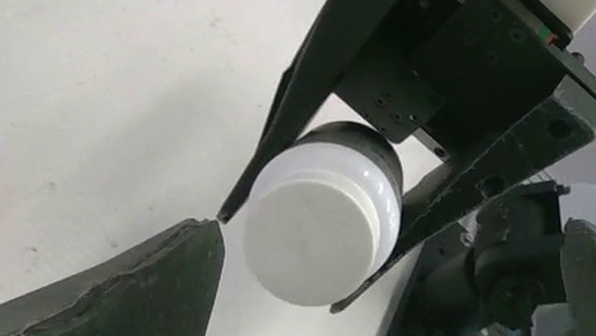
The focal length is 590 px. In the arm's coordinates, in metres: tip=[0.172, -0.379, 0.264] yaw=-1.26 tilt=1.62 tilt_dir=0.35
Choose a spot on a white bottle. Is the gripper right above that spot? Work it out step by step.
White bottle: at (322, 215)
Spot straight below the gripper: (324, 280)
Offset right in the picture ≈ -0.008 m
Offset up in the picture ≈ 0.013 m
Picture right, in the arm's axes = (cos(yaw), sin(yaw)) = (cos(-1.26), sin(-1.26)) = (0.306, -0.952)
Picture up, in the arm's axes = (-sin(yaw), cos(yaw)) = (0.952, 0.306)
Move = offset right × picture right + offset up × picture up = -0.008 × (0.306, -0.952) + 0.013 × (0.952, 0.306) = (0.010, 0.012) m
New position = tip + move = (0.172, -0.379) + (0.010, 0.012) = (0.182, -0.367) m
Distance to move = √(0.010² + 0.012²) = 0.016 m
Lined up (within 0.02 m)? 0.016 < 0.02, so yes
